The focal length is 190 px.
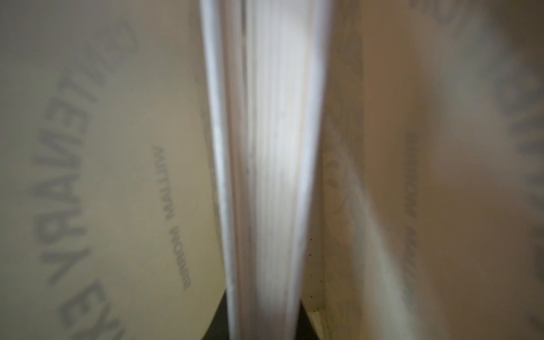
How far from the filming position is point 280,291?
61 mm

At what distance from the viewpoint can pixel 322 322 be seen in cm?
23.6

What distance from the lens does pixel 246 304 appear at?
63mm

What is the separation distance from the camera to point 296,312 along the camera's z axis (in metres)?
0.063

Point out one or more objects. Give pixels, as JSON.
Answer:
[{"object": "white book", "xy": [270, 176]}]

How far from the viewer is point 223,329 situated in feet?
0.199

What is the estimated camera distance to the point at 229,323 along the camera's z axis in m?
0.063

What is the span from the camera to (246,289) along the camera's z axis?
0.202 ft

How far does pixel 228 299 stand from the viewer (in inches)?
2.44
